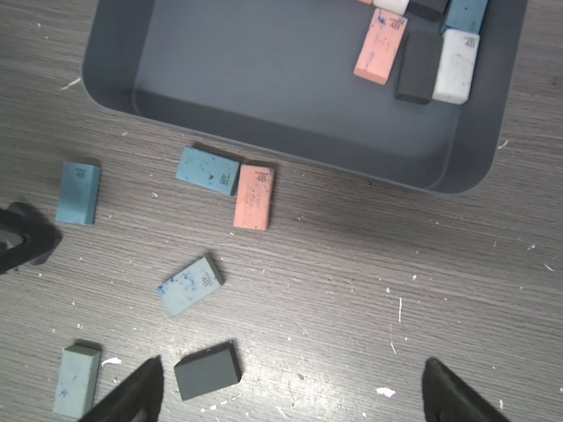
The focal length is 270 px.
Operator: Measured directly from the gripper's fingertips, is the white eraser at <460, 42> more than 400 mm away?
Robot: No.
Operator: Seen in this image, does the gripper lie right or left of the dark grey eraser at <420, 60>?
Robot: left
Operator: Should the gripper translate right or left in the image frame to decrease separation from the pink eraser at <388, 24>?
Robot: right
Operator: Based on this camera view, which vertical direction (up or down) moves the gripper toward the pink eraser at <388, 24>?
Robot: up
